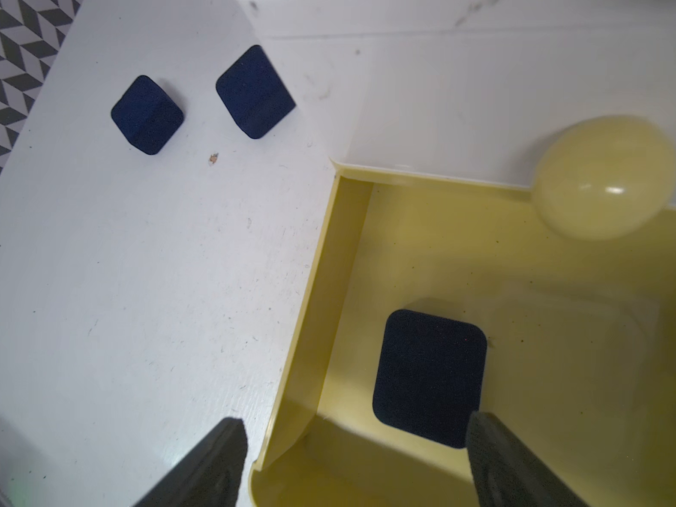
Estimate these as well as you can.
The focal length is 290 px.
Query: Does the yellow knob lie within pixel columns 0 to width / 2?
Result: no
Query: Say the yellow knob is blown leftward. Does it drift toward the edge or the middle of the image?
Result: the middle
